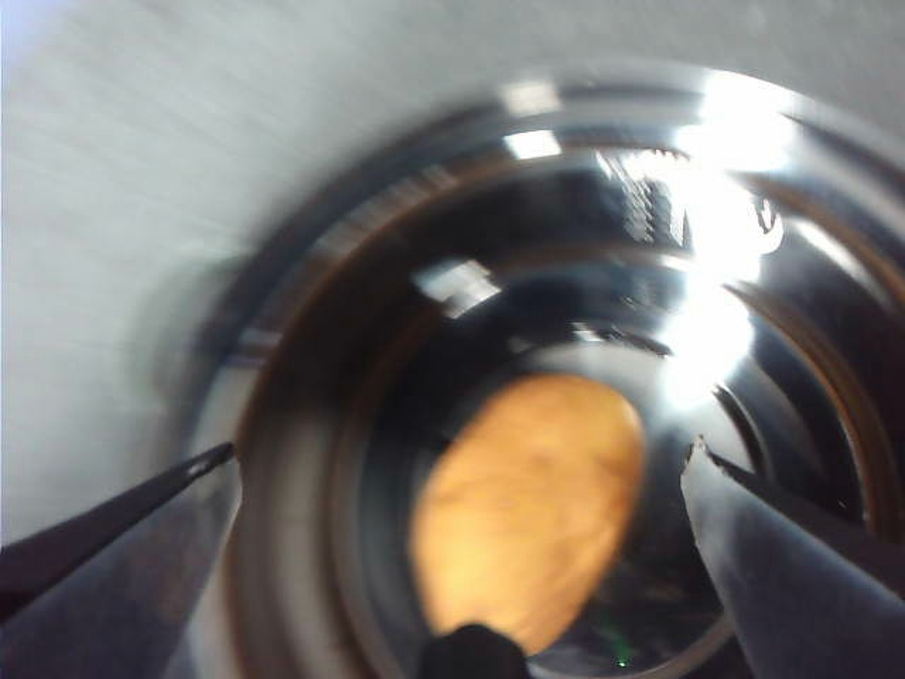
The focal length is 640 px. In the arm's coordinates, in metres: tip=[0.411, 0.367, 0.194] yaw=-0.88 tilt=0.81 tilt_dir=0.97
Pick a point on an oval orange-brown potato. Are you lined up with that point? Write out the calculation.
Oval orange-brown potato: pixel (526, 501)
Going straight down, the gripper lands at: (514, 502)
Error right in the image ≈ 0.003 m
Error up in the image ≈ 0.001 m
Image right, in the arm's axes = (cos(yaw), sin(yaw)) = (cos(-0.88), sin(-0.88)) = (0.637, -0.771)
Image up, in the arm's axes = (-sin(yaw), cos(yaw)) = (0.771, 0.637)
Move = error right · image right + error up · image up = 0.003 · (0.637, -0.771) + 0.001 · (0.771, 0.637) = (0.003, -0.002) m
Goal = tip + move = (0.411, 0.367) + (0.003, -0.002) = (0.414, 0.365) m
Length of the move = √(0.003² + (-0.002)²) = 0.004 m
Lined up (within 0.02 m)? 0.004 < 0.02, so yes
